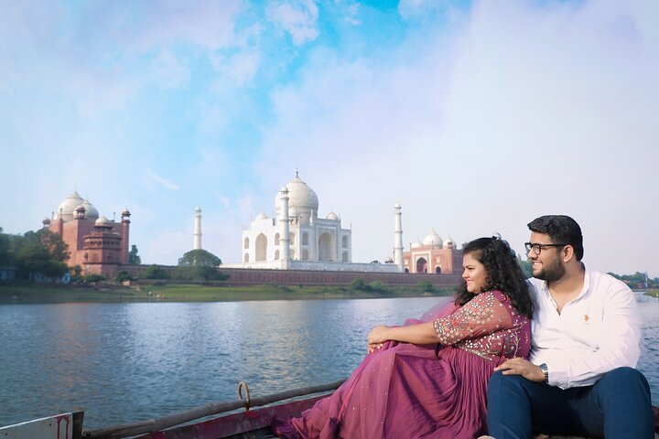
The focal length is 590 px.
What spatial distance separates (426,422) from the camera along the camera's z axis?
2230 mm

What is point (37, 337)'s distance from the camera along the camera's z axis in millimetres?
12438

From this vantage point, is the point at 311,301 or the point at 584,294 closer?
the point at 584,294

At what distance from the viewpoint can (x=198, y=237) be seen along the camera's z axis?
42719mm

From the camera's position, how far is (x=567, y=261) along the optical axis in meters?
2.30

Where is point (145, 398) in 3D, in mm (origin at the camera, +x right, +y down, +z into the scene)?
(-2112, 2049, 6781)

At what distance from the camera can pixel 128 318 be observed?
17.5m

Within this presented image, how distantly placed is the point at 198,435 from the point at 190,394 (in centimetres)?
455

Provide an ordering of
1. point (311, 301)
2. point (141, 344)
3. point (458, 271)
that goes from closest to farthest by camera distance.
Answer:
point (141, 344), point (311, 301), point (458, 271)

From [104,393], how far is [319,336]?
6290mm

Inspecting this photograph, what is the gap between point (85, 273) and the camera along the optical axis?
33438mm

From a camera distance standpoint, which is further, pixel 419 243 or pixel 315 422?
pixel 419 243

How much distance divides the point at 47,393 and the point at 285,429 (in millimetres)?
5639

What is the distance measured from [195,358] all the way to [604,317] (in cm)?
848

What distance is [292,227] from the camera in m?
44.5

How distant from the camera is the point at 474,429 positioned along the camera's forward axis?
7.30 feet

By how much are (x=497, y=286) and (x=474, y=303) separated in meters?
0.14

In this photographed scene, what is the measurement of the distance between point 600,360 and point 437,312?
78 cm

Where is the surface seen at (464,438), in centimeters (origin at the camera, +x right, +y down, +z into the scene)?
(50, 81, 218)

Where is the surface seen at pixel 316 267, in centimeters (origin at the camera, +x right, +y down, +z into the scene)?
(-93, 336, 4144)

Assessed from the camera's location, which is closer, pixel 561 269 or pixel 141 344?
pixel 561 269

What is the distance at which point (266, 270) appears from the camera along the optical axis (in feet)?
122

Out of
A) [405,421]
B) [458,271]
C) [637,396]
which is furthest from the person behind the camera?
[458,271]
